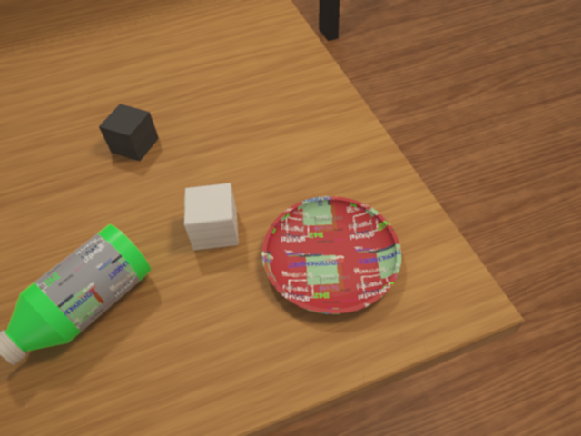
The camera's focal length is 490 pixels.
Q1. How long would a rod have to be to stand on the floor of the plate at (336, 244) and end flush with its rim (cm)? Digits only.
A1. 1.4

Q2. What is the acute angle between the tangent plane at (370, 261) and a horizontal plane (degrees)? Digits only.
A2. 2

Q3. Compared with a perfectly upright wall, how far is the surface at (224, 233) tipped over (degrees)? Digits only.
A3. 0

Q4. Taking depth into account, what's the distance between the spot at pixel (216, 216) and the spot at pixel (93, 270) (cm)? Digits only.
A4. 12.3

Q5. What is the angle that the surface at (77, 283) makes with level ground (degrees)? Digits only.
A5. 28

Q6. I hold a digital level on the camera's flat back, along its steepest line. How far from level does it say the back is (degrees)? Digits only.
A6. 37

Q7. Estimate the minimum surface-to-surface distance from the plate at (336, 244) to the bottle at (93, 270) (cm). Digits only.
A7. 11.0

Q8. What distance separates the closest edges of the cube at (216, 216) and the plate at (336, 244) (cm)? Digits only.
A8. 2.9

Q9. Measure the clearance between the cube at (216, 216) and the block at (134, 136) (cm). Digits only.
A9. 11.5

